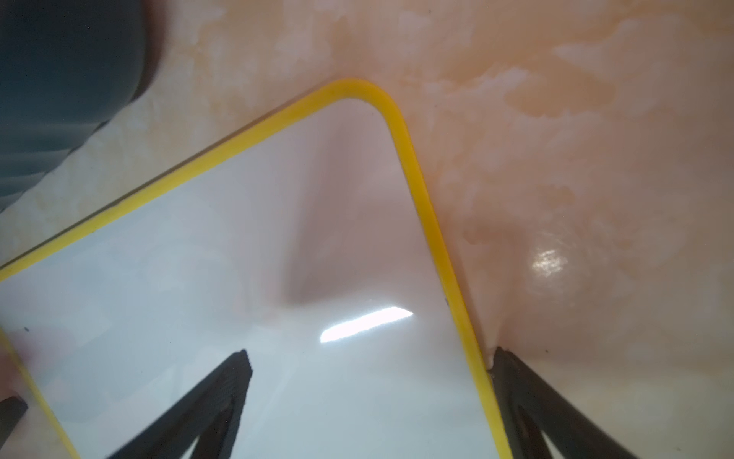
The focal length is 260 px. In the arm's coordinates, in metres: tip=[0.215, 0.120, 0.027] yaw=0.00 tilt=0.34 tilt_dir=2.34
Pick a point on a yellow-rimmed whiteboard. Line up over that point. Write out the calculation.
Yellow-rimmed whiteboard: at (279, 252)
Where the gripper would land: (378, 337)
Gap right in the picture ≈ -0.045 m
Gap up in the picture ≈ 0.034 m
Picture right, in the arm's axes = (cos(yaw), sin(yaw)) = (cos(0.00), sin(0.00)) = (1.000, 0.000)
Picture up, in the arm's axes = (-sin(yaw), cos(yaw)) = (0.000, 1.000)
Move = gap right × picture right + gap up × picture up = -0.045 × (1.000, 0.000) + 0.034 × (0.000, 1.000) = (-0.045, 0.034) m
Target = tip + move = (0.215, 0.120) + (-0.045, 0.034) = (0.170, 0.154) m
Length of the move = √((-0.045)² + 0.034²) = 0.056 m
Lined up before the move (within 0.02 m)? 0.056 ≥ 0.02, so no
